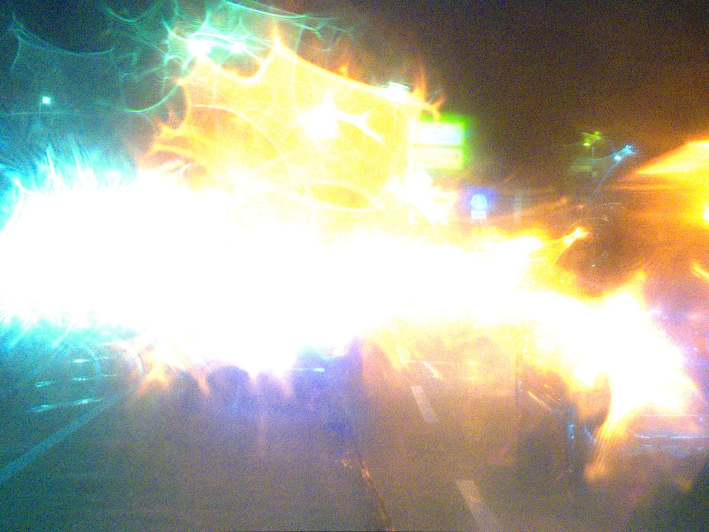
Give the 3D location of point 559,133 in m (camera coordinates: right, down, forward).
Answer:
(8.26, -5.32, 61.46)

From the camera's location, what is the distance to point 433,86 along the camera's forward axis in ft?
202

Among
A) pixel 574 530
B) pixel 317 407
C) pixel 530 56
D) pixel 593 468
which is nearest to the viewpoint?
pixel 574 530

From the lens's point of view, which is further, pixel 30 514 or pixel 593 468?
pixel 593 468

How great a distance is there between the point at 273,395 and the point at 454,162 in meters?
48.1

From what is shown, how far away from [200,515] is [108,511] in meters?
0.51

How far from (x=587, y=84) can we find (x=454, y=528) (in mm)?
54288

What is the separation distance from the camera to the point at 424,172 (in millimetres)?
61900

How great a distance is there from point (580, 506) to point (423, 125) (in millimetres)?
53601

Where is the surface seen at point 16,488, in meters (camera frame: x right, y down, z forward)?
(-2.03, 1.33, 9.12)

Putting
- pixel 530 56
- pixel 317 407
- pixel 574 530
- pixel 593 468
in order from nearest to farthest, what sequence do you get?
pixel 574 530, pixel 593 468, pixel 317 407, pixel 530 56

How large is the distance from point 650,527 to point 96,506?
3043 mm

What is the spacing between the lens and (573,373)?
8.19m

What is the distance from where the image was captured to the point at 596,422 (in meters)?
8.09

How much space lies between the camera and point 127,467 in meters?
9.89

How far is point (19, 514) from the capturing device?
26.9 feet

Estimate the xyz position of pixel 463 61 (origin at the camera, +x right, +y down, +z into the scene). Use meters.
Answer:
(4.41, -8.19, 61.45)

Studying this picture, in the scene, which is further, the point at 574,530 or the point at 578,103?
the point at 578,103

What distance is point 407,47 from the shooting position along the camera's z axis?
202ft

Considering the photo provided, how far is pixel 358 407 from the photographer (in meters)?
14.4

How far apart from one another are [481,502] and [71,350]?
11.4 m

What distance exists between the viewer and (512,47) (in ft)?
201

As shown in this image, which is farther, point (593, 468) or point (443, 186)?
point (443, 186)
